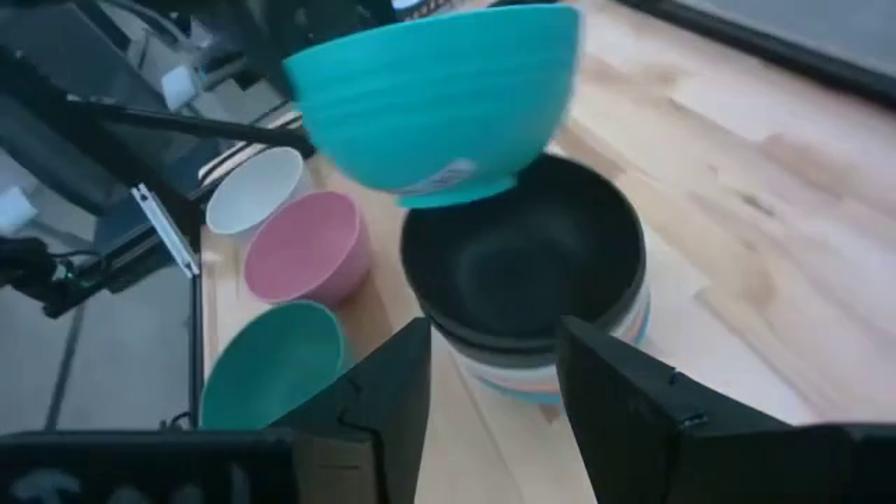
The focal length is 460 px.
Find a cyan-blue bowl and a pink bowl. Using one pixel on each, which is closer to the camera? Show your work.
Cyan-blue bowl: at (434, 93), depth ≈ 17.0 cm
Pink bowl: at (310, 247), depth ≈ 55.1 cm
Depths: 17.0 < 55.1
Closer to the camera: cyan-blue bowl
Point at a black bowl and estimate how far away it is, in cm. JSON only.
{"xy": [499, 240], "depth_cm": 33.4}
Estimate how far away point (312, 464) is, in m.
0.039
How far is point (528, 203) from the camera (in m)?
0.327
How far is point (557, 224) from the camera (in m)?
0.320
